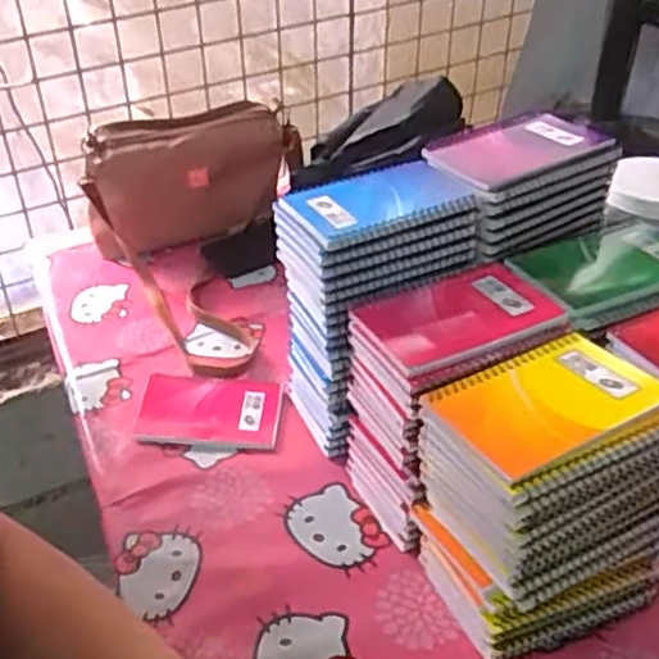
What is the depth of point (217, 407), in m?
0.74
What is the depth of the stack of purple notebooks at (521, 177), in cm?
65.2
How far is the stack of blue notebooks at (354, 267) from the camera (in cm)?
66.7
